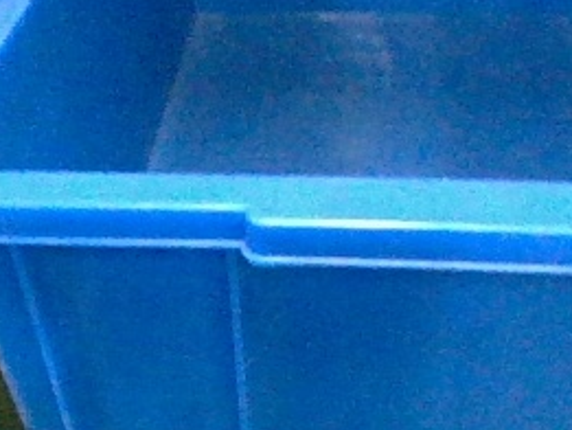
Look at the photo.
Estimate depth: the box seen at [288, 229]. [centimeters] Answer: 23.4 centimetres
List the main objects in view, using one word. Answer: Bin
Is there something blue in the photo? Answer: Yes, most of the photo is filled with blue.
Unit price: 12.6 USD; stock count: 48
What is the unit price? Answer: The unit price is 12.6 USD.
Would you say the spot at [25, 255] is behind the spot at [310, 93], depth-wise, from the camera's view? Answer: no
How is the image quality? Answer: Grainy and slightly blurry
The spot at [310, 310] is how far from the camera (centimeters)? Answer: 26.6 centimetres
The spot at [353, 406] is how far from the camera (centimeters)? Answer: 30.2 centimetres
